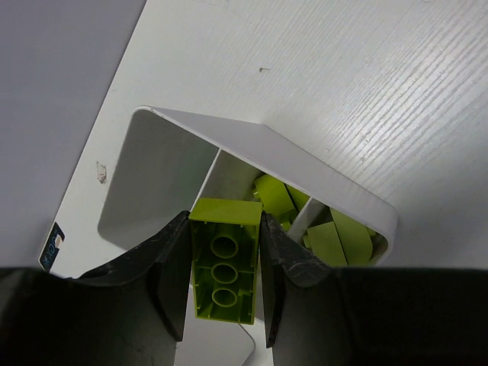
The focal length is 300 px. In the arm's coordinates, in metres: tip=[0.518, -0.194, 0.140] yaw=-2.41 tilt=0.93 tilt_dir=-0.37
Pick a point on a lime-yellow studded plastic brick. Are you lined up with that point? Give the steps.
Lime-yellow studded plastic brick: pixel (224, 225)
Where the gripper would land if lowered straight down: (227, 219)
Gap right in the picture ≈ 0.006 m
Gap up in the picture ≈ 0.000 m
Picture right, in the arm's axes = (cos(yaw), sin(yaw)) = (cos(-2.41), sin(-2.41)) = (-0.744, -0.668)
Picture up, in the arm's axes = (-sin(yaw), cos(yaw)) = (0.668, -0.744)
Move = gap right · picture right + gap up · picture up = 0.006 · (-0.744, -0.668) + 0.000 · (0.668, -0.744) = (-0.004, -0.004) m
Target = tip + move = (0.518, -0.194) + (-0.004, -0.004) = (0.514, -0.198) m
Length of the move = √((-0.004)² + (-0.004)²) = 0.006 m
Lined up (within 0.02 m)? 0.006 < 0.02, so yes
